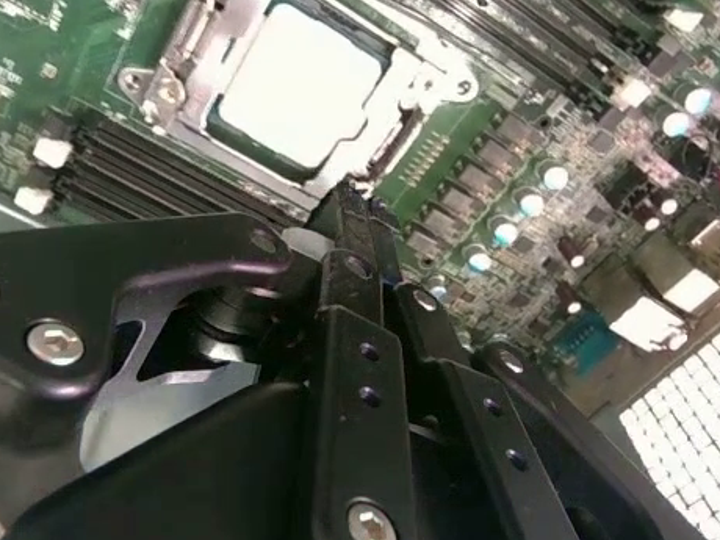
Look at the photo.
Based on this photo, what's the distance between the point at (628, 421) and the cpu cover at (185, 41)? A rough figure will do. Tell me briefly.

8 inches or so.

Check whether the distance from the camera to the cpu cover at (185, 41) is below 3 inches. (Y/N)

N.

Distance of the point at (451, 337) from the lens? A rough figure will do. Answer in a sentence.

That's 5 inches.

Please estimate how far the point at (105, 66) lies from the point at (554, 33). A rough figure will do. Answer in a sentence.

They're about 6 inches apart.

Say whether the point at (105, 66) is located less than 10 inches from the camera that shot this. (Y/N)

Y.

